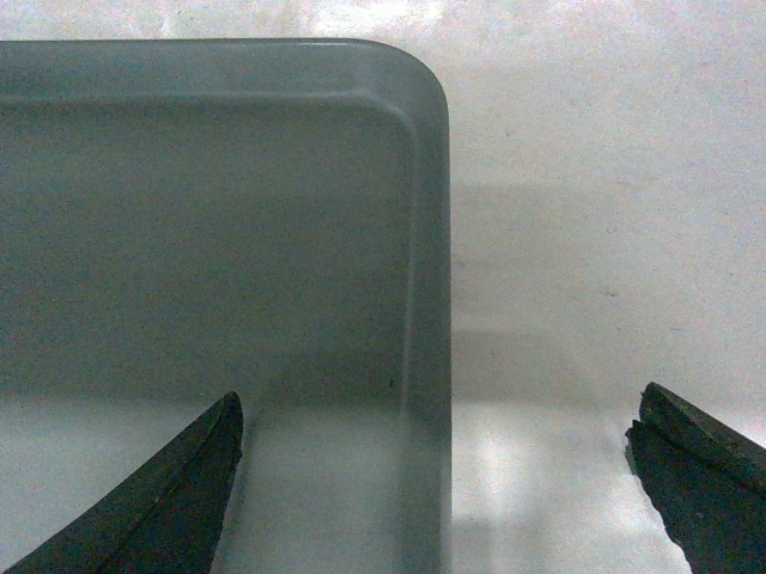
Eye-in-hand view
Query: how much do we shift the wrist sideways to center the fingers on the tray
(Unit: inches) Just the number. Count right as positive.
Result: -2.3
